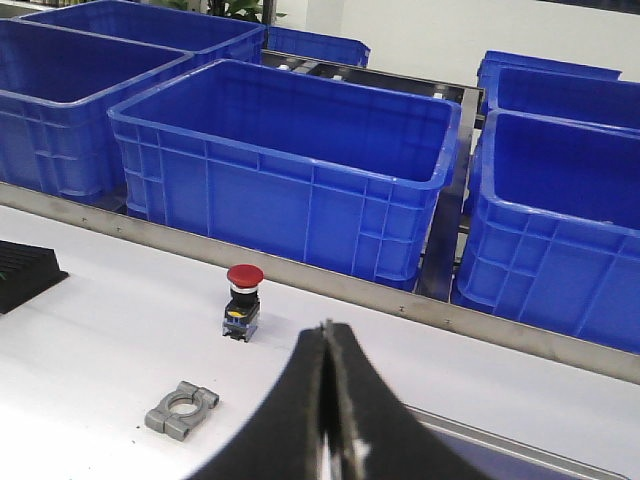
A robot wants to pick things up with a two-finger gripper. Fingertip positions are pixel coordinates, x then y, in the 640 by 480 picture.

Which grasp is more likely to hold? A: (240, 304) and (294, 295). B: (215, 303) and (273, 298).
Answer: B

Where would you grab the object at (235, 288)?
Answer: [[215, 296], [270, 299]]

